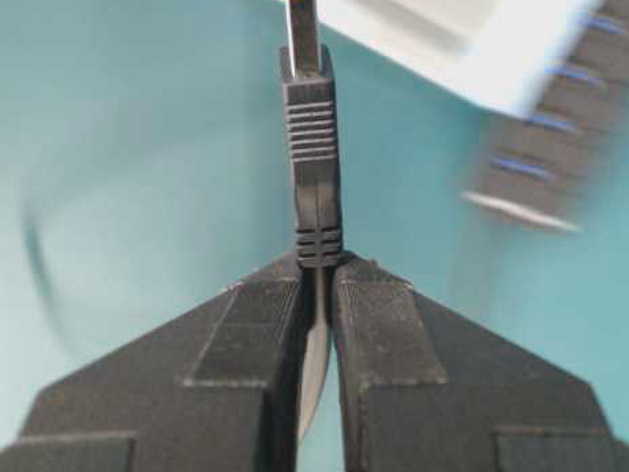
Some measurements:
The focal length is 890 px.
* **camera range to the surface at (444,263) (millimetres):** 383
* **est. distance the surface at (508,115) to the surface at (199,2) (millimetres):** 127
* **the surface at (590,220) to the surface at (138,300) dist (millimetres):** 198
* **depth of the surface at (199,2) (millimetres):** 334
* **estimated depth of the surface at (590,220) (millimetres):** 377
